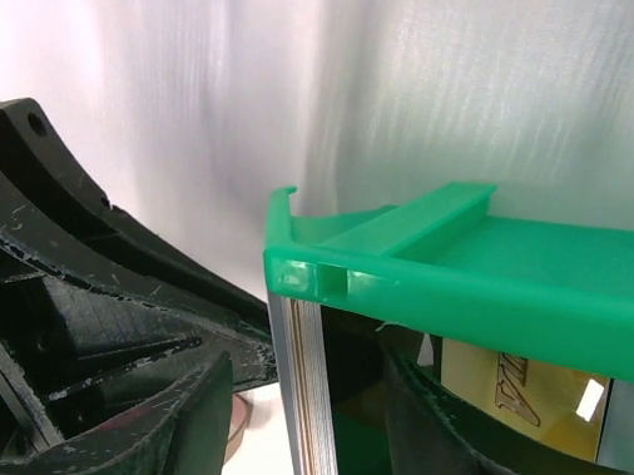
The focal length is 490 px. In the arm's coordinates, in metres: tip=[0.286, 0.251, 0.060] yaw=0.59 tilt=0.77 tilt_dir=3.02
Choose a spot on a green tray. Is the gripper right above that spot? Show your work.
Green tray: at (623, 305)
Spot straight below the gripper: (383, 309)
Error right in the picture: about 0.075 m
Error up in the picture: about 0.049 m
Picture right, in the arm's axes = (cos(yaw), sin(yaw)) = (cos(0.59), sin(0.59)) = (0.831, 0.556)
Picture up, in the arm's axes = (-sin(yaw), cos(yaw)) = (-0.556, 0.831)
Move = error right * picture right + error up * picture up = 0.075 * (0.831, 0.556) + 0.049 * (-0.556, 0.831) = (0.035, 0.082) m
Goal = tip + move = (0.286, 0.251) + (0.035, 0.082) = (0.321, 0.333) m
Length of the move = sqrt(0.035^2 + 0.082^2) = 0.089 m
Lined up (within 0.02 m)? 0.089 >= 0.02, so no
